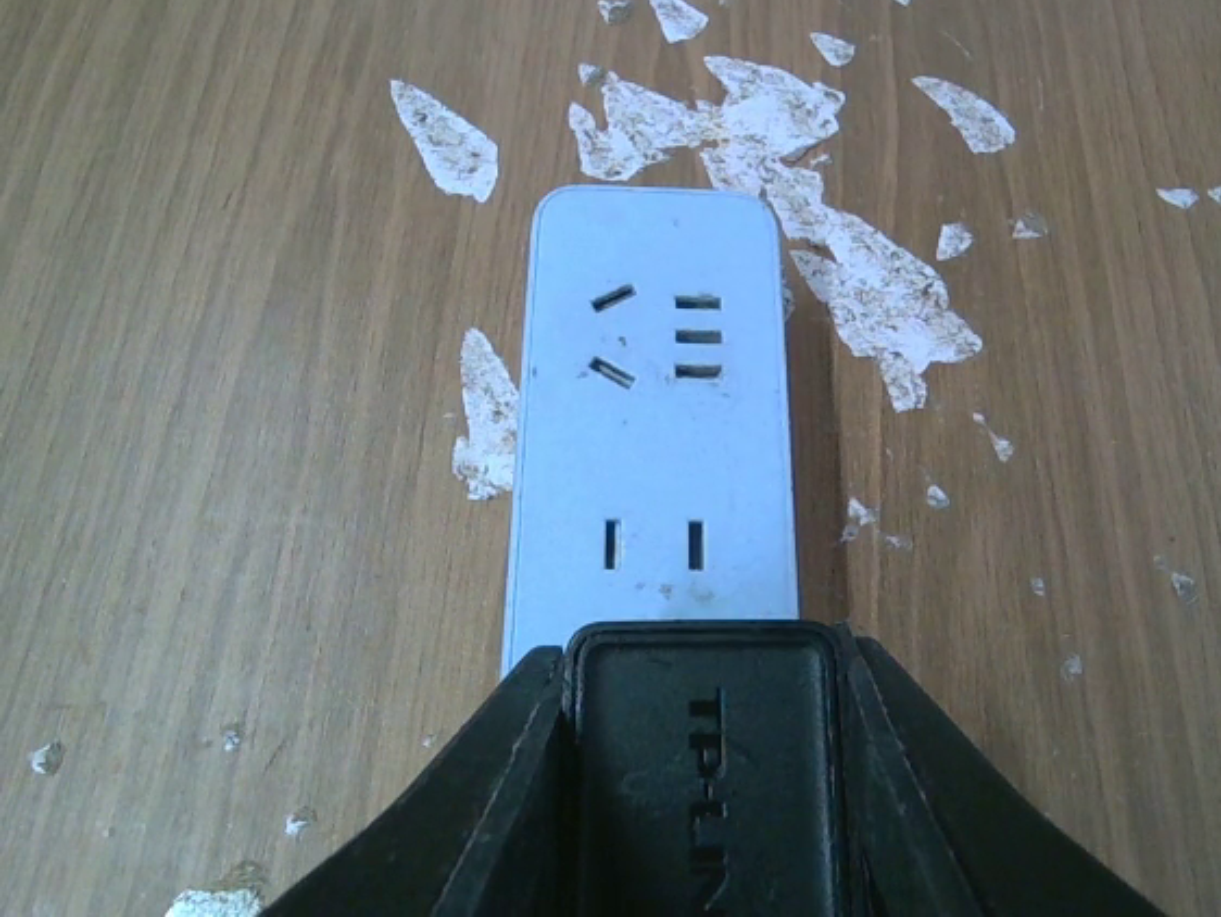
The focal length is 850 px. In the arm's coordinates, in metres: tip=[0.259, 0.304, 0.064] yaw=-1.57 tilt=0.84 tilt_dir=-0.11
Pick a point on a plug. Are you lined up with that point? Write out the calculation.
Plug: at (655, 426)
Going straight down, the gripper lands at: (702, 691)
Offset right in the image ≈ -0.004 m
Offset up in the image ≈ 0.041 m
Image right, in the arm's axes = (cos(yaw), sin(yaw)) = (cos(-1.57), sin(-1.57)) = (0.001, -1.000)
Image up, in the arm's axes = (-sin(yaw), cos(yaw)) = (1.000, 0.001)
Move = offset right × image right + offset up × image up = -0.004 × (0.001, -1.000) + 0.041 × (1.000, 0.001) = (0.041, 0.004) m
New position = tip + move = (0.259, 0.304) + (0.041, 0.004) = (0.300, 0.308) m
Distance to move = √(0.041² + 0.004²) = 0.041 m
Lined up (within 0.02 m)? 0.041 ≥ 0.02, so no
